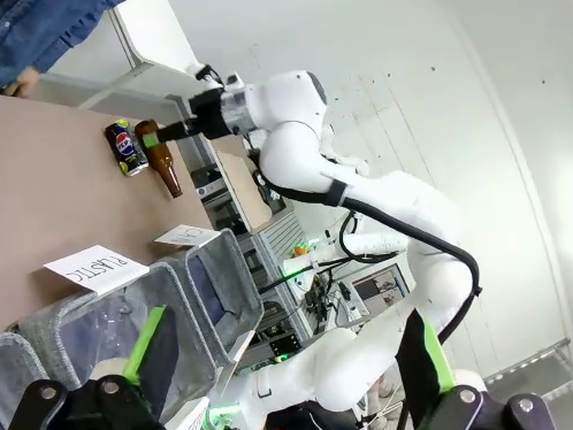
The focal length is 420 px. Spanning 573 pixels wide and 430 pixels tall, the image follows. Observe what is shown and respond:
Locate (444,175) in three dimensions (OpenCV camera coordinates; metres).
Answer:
(1.269, -0.317, 3.175)

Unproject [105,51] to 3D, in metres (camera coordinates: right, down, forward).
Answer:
(-1.048, -0.967, 2.154)

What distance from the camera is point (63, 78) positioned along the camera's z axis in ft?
7.192

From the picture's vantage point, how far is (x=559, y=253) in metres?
2.916

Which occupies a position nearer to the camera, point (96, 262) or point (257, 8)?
point (96, 262)

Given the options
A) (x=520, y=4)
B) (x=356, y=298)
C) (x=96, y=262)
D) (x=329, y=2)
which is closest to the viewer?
(x=96, y=262)

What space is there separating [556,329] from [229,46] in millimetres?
3807

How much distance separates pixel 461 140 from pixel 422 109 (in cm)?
39.7

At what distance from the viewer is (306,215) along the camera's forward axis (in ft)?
10.480

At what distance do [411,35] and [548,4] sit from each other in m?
1.429

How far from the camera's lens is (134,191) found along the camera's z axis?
818 millimetres

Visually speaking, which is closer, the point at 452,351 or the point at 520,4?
the point at 520,4

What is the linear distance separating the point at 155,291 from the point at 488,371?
372.5 centimetres

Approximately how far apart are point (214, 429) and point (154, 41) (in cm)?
123.4

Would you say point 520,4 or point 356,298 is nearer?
point 520,4

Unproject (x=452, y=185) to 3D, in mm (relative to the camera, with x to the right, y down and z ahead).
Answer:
(1338, -236, 3174)

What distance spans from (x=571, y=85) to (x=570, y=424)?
8.175 feet

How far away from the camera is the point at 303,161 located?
2.200 feet

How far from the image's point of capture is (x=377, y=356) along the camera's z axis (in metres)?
0.838

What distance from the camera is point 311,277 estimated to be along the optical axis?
84.76 inches

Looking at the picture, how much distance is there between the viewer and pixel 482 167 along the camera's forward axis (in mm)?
3086

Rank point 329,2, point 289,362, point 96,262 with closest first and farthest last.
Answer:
point 96,262, point 289,362, point 329,2

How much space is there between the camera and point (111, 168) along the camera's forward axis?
2.527 ft
